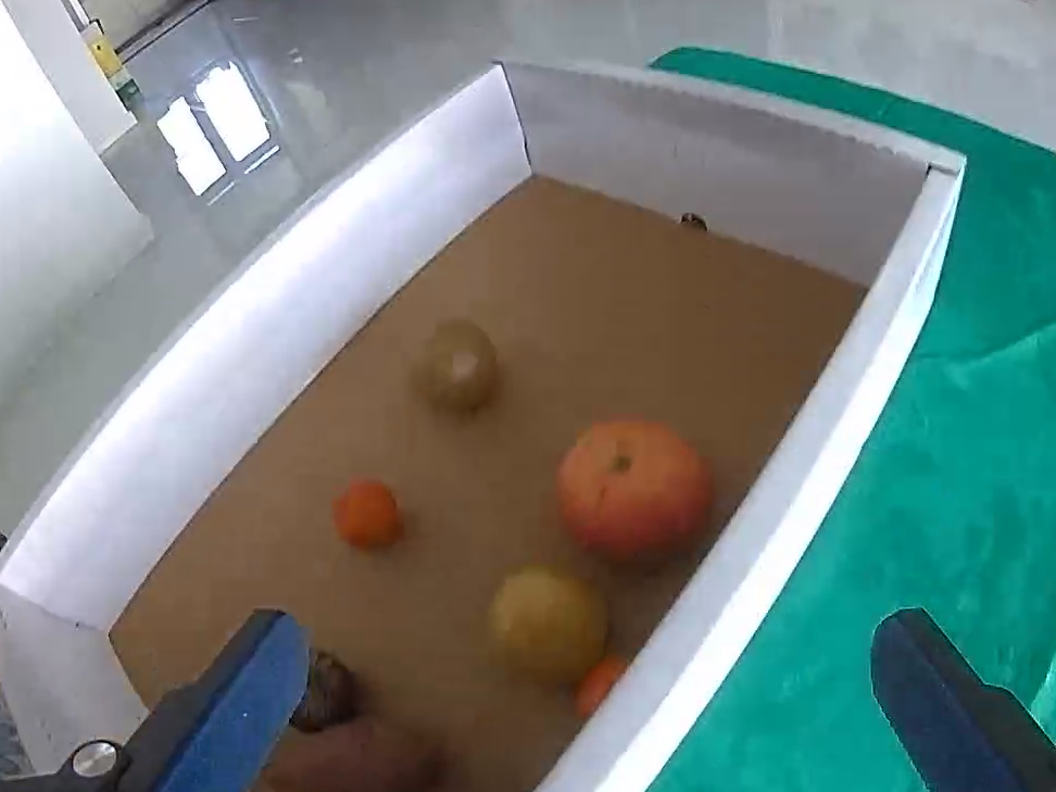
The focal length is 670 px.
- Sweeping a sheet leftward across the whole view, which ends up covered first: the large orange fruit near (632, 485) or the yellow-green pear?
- The large orange fruit.
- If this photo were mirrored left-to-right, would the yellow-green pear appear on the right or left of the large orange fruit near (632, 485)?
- Right.
